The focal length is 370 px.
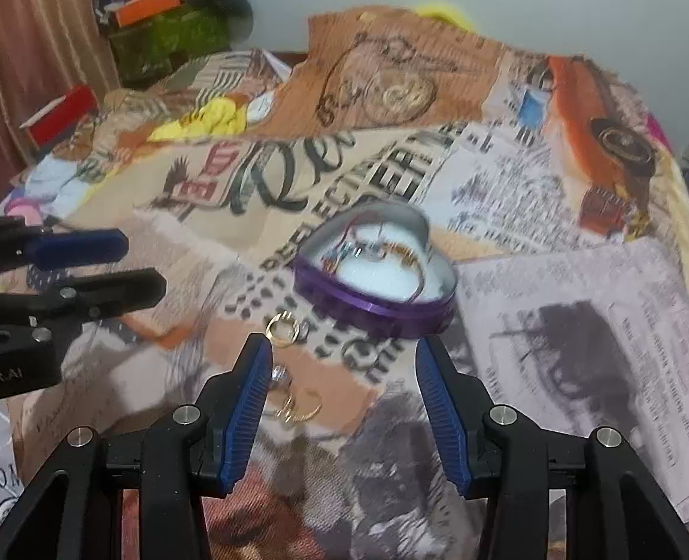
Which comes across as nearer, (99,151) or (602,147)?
(602,147)

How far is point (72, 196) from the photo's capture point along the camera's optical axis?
0.615 meters

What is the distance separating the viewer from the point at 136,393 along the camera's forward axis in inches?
7.36

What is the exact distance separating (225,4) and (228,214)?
1574mm

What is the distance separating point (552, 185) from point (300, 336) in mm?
291

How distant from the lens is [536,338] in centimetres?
22.1

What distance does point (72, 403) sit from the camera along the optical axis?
0.182 metres

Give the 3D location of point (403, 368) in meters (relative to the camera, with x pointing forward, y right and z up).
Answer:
(0.208, 0.034, -0.051)

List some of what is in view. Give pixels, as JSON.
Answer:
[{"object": "gold ring", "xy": [285, 328]}]

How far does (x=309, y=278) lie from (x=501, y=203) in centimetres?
19.9

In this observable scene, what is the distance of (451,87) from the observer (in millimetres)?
538

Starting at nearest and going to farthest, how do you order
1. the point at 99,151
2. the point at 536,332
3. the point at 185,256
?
the point at 536,332 → the point at 185,256 → the point at 99,151

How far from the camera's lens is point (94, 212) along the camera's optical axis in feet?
1.218

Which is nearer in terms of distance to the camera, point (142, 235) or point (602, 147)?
point (142, 235)

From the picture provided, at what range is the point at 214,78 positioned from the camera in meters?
0.977

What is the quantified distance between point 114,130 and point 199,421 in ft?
3.228

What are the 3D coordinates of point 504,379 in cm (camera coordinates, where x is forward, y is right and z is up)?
(20.0, 9.5, -6.0)

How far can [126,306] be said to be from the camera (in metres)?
0.134
